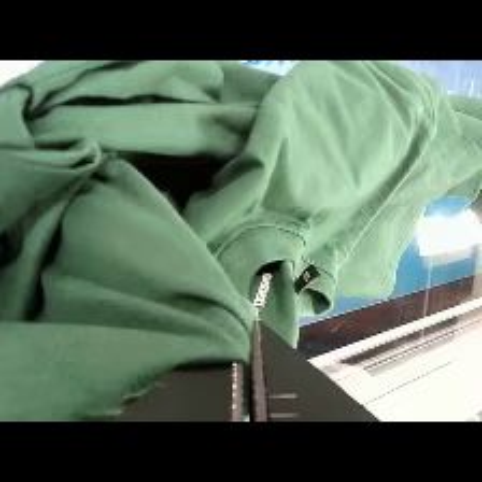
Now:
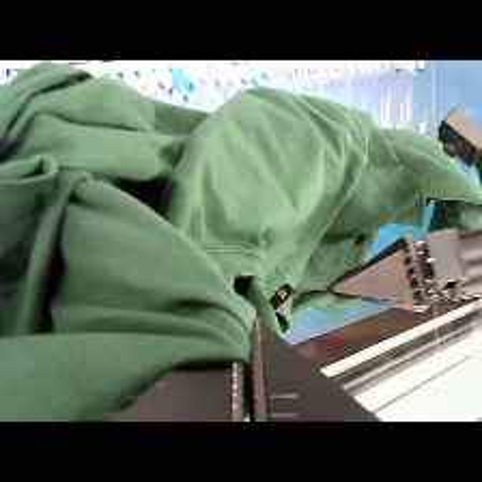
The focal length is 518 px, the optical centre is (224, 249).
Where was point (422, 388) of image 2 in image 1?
[436, 373]
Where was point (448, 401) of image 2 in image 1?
[458, 387]
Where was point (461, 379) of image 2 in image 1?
[473, 367]
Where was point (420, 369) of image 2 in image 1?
[436, 354]
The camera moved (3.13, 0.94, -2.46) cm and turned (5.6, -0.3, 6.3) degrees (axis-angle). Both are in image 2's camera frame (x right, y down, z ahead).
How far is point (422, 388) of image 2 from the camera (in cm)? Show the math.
Match in image 1: (436, 373)
Lens distortion: small
Corrected for the turn = (436, 373) rotated by (-5.6, 0.3, -6.3) degrees = (460, 403)
Shift in x = 460 - 422 = 38 px
Pixels from centre = 460 - 224 = 236 px
Depth = (focal length · move right - pixels from centre · move ahead) / shift = (518 · 3.13 - 236 · (-2.46)) / 38 = (1621.34 - (-580.56)) / 38 = 2201.9 / 38 = 57.9 cm
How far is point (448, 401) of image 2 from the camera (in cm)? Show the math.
Match in image 1: (458, 387)
Lens distortion: small
Corrected for the turn = (458, 387) rotated by (-5.6, 0.3, -6.3) degrees = (485, 415)
Shift in x = 485 - 448 = 37 px
Pixels from centre = 485 - 224 = 261 px
Depth = (focal length · move right - pixels from centre · move ahead) / shift = (518 · 3.13 - 261 · (-2.46)) / 37 = (1621.34 - (-642.06)) / 37 = 2263.4 / 37 = 61.2 cm
